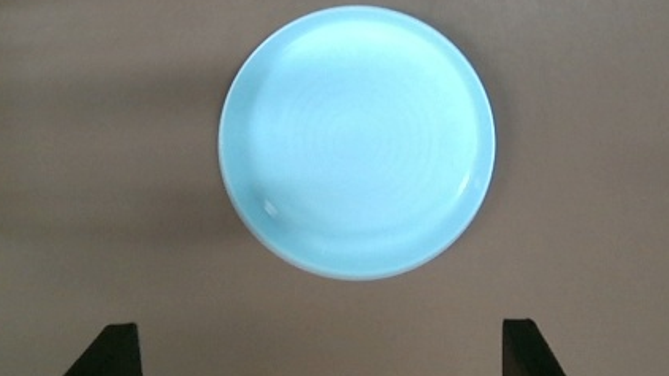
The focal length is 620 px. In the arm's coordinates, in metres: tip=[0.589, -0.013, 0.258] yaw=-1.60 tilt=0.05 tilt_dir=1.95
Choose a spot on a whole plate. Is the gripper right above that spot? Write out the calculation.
Whole plate: at (355, 138)
Where the gripper would land: (361, 144)
Error right in the picture ≈ -0.004 m
Error up in the picture ≈ 0.004 m
Picture right, in the arm's axes = (cos(yaw), sin(yaw)) = (cos(-1.60), sin(-1.60)) = (-0.029, -1.000)
Picture up, in the arm's axes = (-sin(yaw), cos(yaw)) = (1.000, -0.029)
Move = error right × picture right + error up × picture up = -0.004 × (-0.029, -1.000) + 0.004 × (1.000, -0.029) = (0.004, 0.004) m
Goal = tip + move = (0.589, -0.013) + (0.004, 0.004) = (0.593, -0.009) m
Length of the move = √(0.004² + 0.004²) = 0.006 m
Lined up (within 0.02 m)? 0.006 < 0.02, so yes
